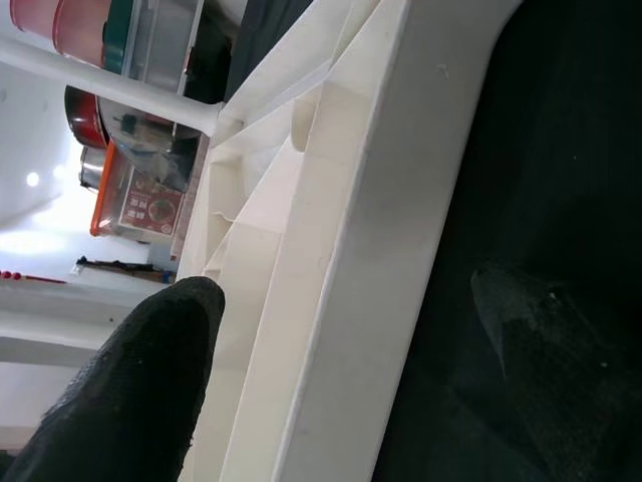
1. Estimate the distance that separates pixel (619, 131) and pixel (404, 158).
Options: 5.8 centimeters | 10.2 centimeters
5.8 centimeters
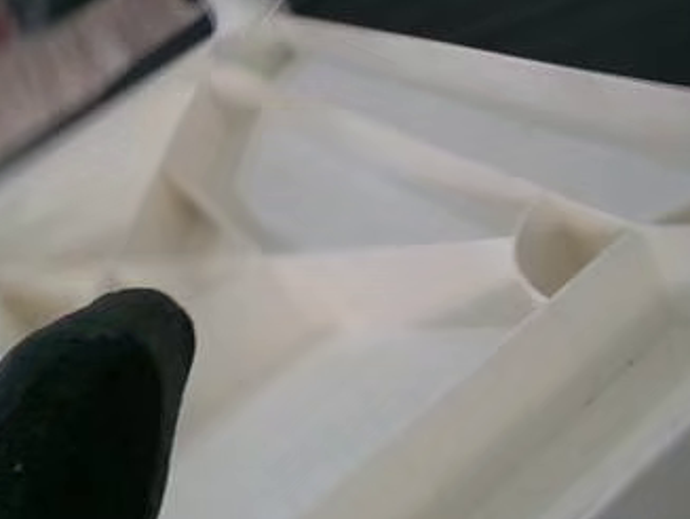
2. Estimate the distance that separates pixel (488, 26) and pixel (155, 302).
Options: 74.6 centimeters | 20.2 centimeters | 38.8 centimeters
38.8 centimeters
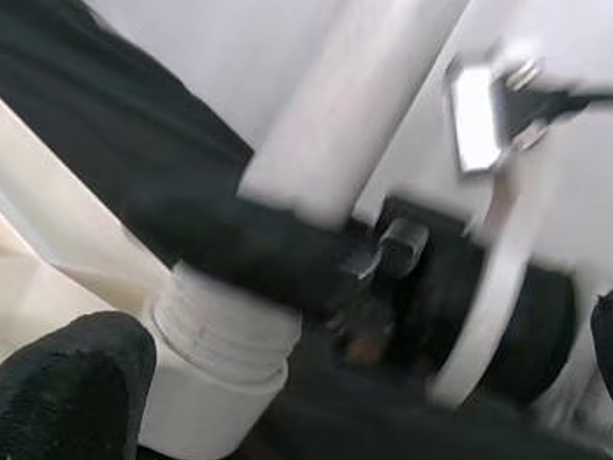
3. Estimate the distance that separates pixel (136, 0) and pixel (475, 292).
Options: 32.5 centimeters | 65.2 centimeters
65.2 centimeters
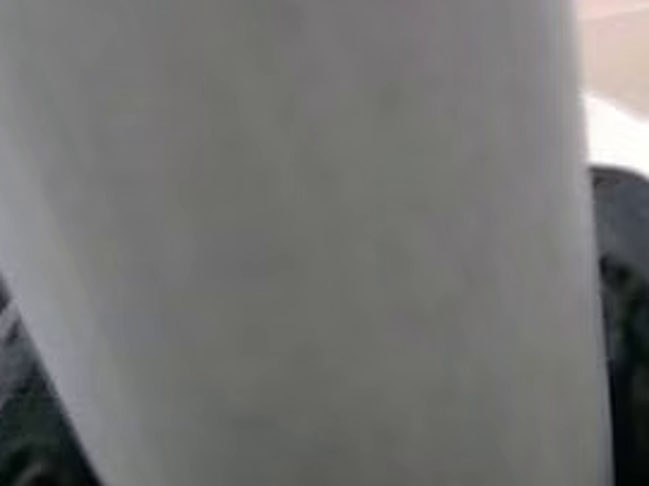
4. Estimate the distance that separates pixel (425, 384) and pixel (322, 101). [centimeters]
1.7 centimeters
